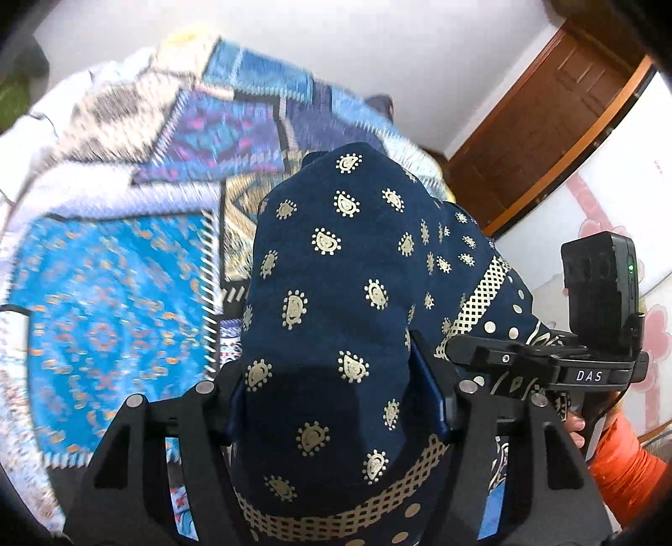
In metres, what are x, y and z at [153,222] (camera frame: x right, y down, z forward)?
(-0.200, -0.053, 0.226)

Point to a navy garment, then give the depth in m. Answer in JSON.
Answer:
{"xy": [336, 261], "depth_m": 0.099}

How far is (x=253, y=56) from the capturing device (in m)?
0.430

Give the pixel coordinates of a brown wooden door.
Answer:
[546,126]

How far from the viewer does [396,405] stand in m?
0.085

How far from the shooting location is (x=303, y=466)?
0.069m

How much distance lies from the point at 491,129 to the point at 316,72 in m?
1.499

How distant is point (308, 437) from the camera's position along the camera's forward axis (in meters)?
0.073

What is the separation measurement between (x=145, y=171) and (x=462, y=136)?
2400 millimetres

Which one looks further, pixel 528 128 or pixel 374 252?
pixel 528 128

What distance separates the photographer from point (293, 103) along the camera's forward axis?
46.2 cm

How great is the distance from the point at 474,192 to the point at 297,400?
7.447 feet

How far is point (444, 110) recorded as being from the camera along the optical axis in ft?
5.303

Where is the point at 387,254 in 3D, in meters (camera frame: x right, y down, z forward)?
(0.021, -0.007, 0.104)

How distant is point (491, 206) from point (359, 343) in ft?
7.052

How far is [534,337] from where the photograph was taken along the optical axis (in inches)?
5.96

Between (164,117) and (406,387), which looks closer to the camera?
(406,387)

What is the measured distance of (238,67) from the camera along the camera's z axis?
1.320ft

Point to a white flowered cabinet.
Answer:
[630, 147]

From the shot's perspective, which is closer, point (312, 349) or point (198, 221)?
point (312, 349)
